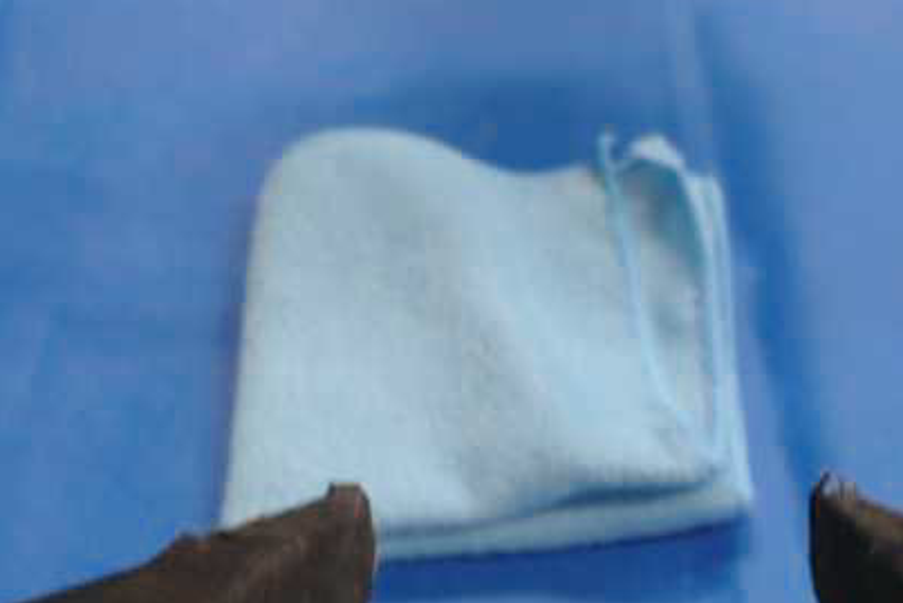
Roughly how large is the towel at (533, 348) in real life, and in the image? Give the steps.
Physical span ≈ 14.9 cm
Opposite edges: (240, 341), (733, 353)
Span in pixels = √((733 - 240)² + (353 - 341)²) = 493 px
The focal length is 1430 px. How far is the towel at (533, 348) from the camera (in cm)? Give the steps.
Distance = focal length × physical span / span in pixels = 1430 × 14.9 / 493 = 43.2 cm
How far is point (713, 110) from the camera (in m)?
0.52
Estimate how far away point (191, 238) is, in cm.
48.5
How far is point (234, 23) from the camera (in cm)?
56.6
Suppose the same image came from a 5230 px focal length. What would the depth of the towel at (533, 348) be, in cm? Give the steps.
Distance = focal length × physical span / span in pixels = 5230 × 14.9 / 493 = 158.1 cm
